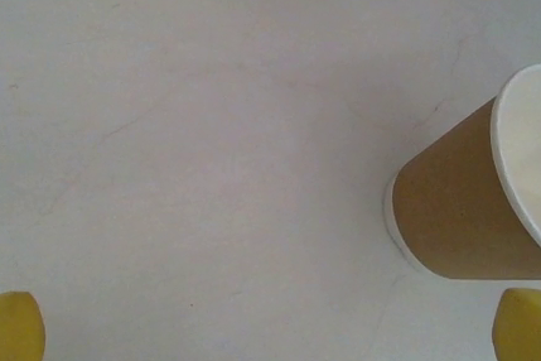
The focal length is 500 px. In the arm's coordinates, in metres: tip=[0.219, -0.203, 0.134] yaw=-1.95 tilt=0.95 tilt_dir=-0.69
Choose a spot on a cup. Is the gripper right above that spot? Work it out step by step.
Cup: at (486, 208)
Going straight down, the gripper lands at: (150, 340)
Offset right in the image ≈ 0.107 m
Offset up in the image ≈ 0.044 m
Image right, in the arm's axes = (cos(yaw), sin(yaw)) = (cos(-1.95), sin(-1.95)) = (-0.370, -0.929)
Image up, in the arm's axes = (-sin(yaw), cos(yaw)) = (0.929, -0.370)
Move = offset right × image right + offset up × image up = 0.107 × (-0.370, -0.929) + 0.044 × (0.929, -0.370) = (0.001, -0.116) m
Target = tip + move = (0.219, -0.203) + (0.001, -0.116) = (0.220, -0.319) m
Distance to move = √(0.001² + (-0.116)²) = 0.116 m
Lined up (within 0.02 m)? 0.116 ≥ 0.02, so no
